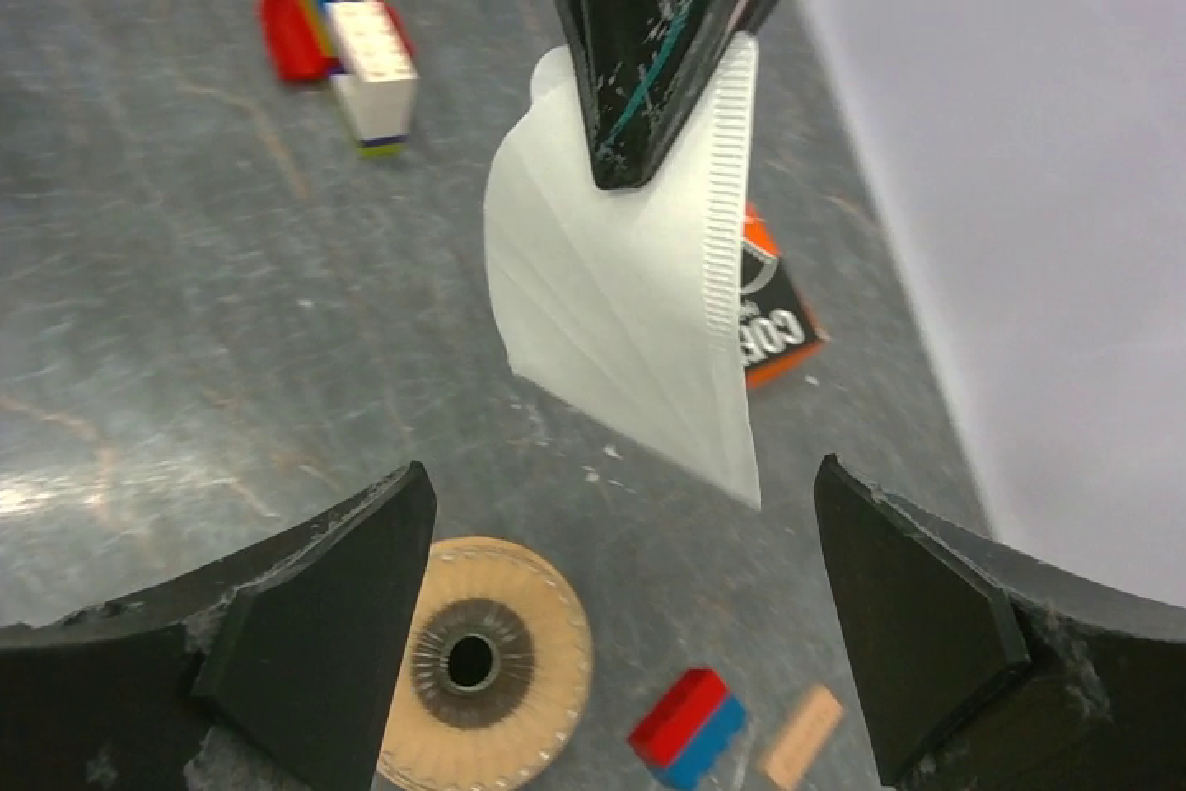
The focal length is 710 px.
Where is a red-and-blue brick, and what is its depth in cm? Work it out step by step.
Position in the image: (684, 725)
Edges: (659, 702), (719, 754)
Apparent size = sqrt((719 - 659)^2 + (754 - 702)^2) = 79 px
True size ≈ 4.7 cm
Depth = focal length * true size / apparent size = 710 * 4.7 / 79 = 42.2 cm
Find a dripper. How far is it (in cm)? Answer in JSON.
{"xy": [470, 661], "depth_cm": 35.0}
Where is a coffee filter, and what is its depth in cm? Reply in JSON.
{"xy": [628, 315], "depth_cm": 17.2}
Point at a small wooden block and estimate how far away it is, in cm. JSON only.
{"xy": [801, 735], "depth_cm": 48.4}
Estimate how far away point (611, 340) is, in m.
0.178
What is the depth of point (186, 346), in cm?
42.4
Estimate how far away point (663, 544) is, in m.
0.505
